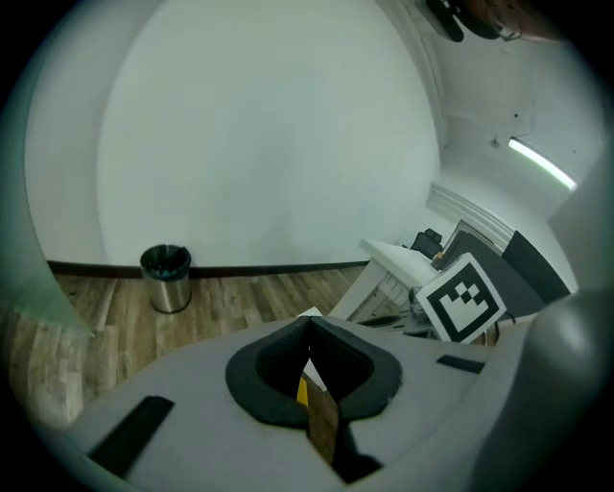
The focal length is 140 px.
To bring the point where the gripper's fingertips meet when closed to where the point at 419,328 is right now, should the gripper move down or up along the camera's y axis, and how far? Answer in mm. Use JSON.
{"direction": "down", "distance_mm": 30}

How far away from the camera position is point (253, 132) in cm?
58.4

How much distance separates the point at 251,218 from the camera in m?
0.84

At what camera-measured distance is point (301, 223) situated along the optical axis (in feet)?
3.56

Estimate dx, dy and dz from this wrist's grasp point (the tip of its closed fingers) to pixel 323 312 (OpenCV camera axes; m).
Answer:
(0.119, 0.495, 0.979)

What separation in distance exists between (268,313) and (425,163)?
9.625ft

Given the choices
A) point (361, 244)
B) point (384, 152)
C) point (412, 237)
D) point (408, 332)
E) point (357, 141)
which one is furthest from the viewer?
point (412, 237)

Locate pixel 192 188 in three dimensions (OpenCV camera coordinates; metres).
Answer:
(-0.559, -0.268, 0.568)

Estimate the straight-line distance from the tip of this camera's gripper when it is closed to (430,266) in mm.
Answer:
769

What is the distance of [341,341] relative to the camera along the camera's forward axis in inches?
2.78

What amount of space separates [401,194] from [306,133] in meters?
1.69

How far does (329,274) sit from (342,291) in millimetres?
260

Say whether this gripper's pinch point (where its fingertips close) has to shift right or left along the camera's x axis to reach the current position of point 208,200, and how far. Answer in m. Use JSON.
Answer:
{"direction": "left", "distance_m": 0.518}

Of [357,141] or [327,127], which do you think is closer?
[327,127]

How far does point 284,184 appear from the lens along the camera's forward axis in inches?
33.13

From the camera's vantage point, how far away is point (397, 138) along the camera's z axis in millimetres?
1138

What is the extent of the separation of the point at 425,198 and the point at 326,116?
3083mm

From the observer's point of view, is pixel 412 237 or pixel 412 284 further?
pixel 412 237

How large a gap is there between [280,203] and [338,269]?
49.12 inches

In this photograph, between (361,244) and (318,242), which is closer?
(361,244)

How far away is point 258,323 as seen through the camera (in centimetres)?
77.9

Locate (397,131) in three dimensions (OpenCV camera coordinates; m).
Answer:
(0.888, -1.119, 1.081)

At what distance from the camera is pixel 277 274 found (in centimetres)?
124.3

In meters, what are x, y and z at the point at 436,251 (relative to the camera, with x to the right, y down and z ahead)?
(2.357, 0.132, 2.131)

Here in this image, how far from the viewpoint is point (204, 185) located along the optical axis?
59.7cm

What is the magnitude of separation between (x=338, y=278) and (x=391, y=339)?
5.451ft

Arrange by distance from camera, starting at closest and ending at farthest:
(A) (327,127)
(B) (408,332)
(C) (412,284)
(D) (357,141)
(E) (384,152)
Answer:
(B) (408,332), (C) (412,284), (A) (327,127), (D) (357,141), (E) (384,152)
